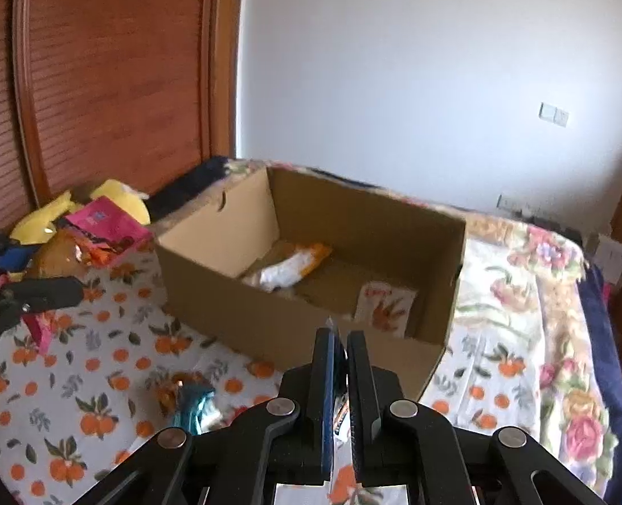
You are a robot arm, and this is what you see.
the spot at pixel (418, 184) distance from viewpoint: 2.04 metres
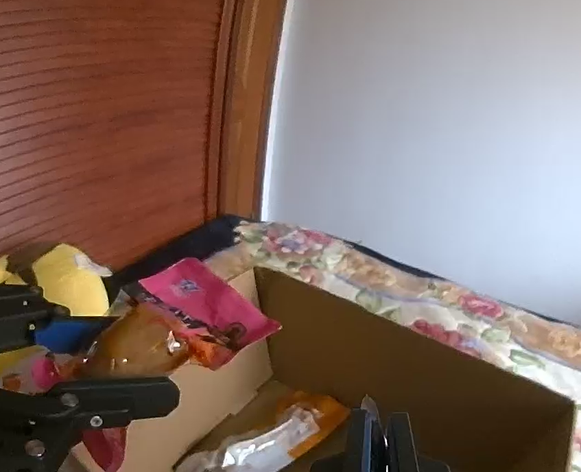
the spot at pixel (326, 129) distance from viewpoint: 2.09 metres
